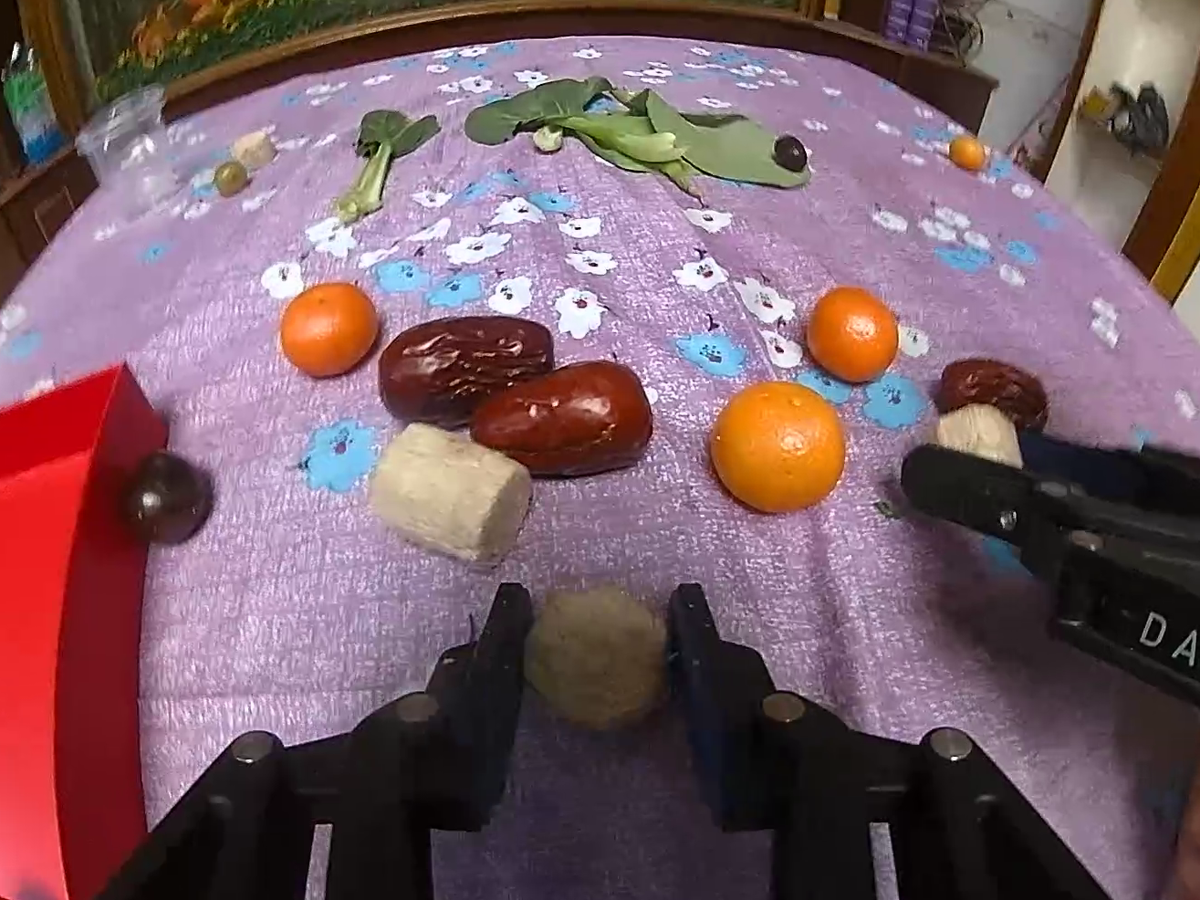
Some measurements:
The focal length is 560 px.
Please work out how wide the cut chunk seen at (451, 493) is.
3.7 cm.
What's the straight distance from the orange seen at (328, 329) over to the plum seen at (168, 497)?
7.3 cm.
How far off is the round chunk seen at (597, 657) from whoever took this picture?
10.4 cm.
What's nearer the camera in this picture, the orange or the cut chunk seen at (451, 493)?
The cut chunk.
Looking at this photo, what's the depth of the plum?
12.4 cm.
